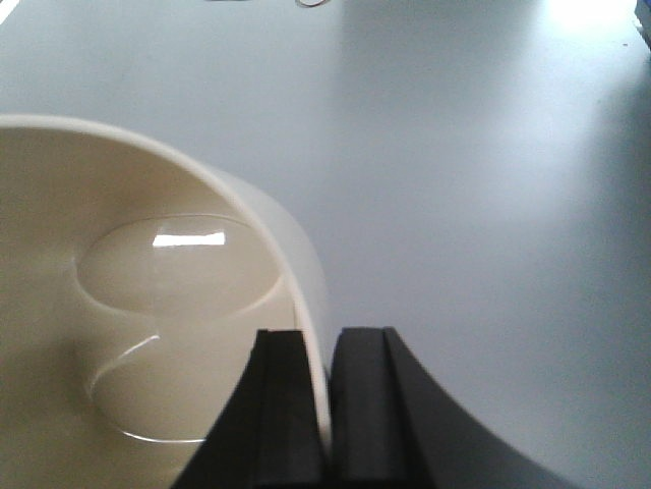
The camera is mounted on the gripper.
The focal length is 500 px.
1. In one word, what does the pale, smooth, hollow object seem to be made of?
Plastic
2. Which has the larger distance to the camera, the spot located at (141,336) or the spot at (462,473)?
the spot located at (141,336)
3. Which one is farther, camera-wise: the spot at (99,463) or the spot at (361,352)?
the spot at (99,463)
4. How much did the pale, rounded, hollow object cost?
The photo can't show what it cost.
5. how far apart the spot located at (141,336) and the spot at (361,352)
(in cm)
approximately 10.1 cm
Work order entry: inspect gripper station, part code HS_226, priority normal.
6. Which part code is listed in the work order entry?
Part code HS_226
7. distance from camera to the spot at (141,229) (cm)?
approximately 17.0 cm
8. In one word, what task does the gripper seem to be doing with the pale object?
Grasping
